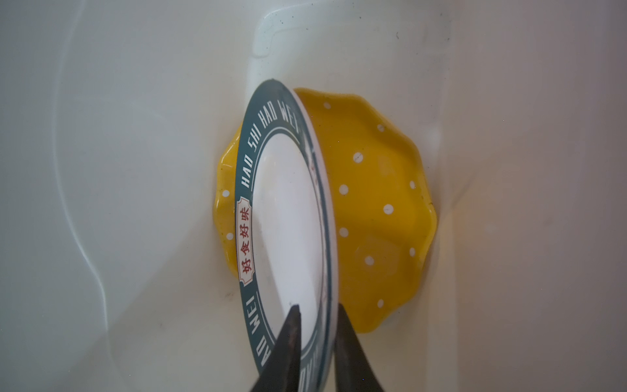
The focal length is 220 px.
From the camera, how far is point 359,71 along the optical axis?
7.55 inches

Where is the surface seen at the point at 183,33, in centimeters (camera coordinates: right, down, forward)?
(-9.7, -10.8, 16.1)

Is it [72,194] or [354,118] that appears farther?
[354,118]

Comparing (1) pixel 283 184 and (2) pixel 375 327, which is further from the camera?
(2) pixel 375 327

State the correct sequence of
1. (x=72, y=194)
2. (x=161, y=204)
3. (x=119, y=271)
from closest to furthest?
(x=72, y=194), (x=119, y=271), (x=161, y=204)

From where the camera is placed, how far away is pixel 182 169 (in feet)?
0.578

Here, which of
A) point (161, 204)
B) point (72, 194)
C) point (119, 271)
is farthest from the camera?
point (161, 204)

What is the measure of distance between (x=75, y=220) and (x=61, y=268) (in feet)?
0.080

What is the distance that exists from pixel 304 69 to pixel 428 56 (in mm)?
106

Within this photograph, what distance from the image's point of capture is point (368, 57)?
0.188m

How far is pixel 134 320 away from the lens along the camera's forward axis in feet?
0.499

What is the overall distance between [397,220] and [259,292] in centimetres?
11.1

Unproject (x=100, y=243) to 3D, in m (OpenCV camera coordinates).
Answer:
(-0.130, 0.030, 0.133)

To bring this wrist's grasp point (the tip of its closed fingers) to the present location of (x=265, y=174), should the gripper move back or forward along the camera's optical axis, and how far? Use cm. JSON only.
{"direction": "forward", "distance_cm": 5.1}

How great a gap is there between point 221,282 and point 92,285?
9.7cm

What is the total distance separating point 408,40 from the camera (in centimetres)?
17.6

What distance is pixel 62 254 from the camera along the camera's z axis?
11.7 centimetres

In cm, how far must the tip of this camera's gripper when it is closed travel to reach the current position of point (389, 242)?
9.5

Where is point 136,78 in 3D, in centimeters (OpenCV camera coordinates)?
(-11.4, -6.7, 14.0)

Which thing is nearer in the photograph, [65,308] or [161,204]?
[65,308]

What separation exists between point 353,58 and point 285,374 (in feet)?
0.683

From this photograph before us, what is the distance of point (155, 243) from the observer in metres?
0.163

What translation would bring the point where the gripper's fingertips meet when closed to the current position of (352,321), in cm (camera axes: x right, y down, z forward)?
(3.1, 5.0, 8.7)

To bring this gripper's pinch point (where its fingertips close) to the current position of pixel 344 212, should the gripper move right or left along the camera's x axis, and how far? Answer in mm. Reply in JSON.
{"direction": "right", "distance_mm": 25}

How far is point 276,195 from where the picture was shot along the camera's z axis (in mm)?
139

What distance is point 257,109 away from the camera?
139 millimetres

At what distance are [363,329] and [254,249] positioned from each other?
10.5cm
